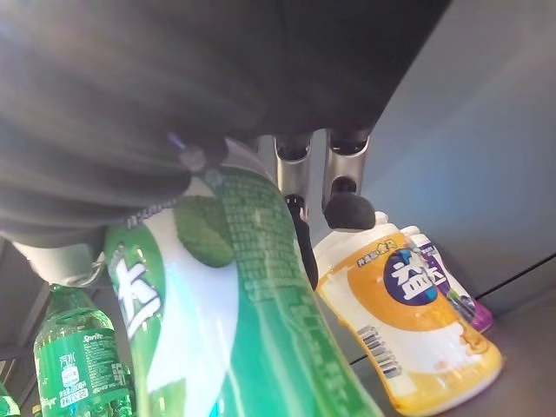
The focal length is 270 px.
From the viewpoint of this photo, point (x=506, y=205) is 232 mm away.
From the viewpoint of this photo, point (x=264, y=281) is 73 mm away.
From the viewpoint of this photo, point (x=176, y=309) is 70 mm away.
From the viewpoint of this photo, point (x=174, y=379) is 65 mm away.
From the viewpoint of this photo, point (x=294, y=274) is 82 mm away.
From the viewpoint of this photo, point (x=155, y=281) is 73 mm away.
